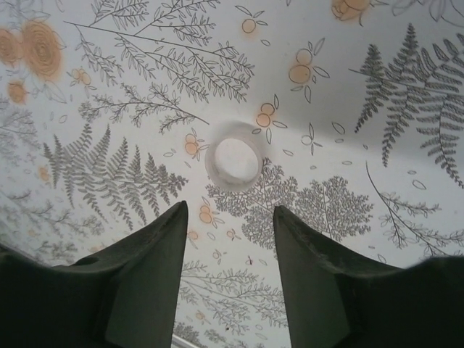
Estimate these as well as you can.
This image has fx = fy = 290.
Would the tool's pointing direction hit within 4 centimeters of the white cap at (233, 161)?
Yes.
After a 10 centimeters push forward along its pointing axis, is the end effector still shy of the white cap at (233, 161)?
No.
